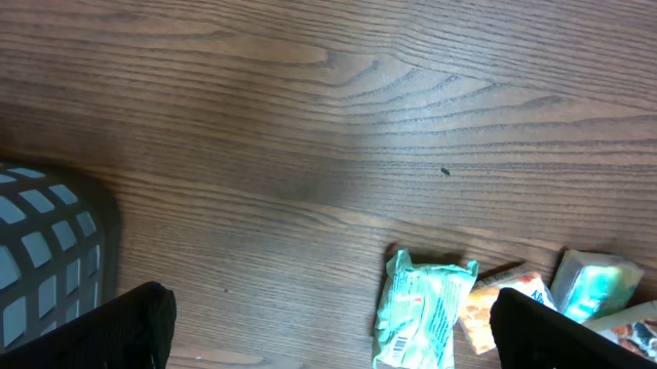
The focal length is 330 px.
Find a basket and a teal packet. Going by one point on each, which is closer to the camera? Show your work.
Basket: at (41, 245), depth ≈ 19.0 cm
Teal packet: at (422, 309), depth ≈ 27.6 cm
Comparison: 19.0 < 27.6
Closer: basket
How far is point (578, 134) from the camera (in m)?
0.27
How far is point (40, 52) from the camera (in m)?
0.26
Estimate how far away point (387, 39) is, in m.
0.25
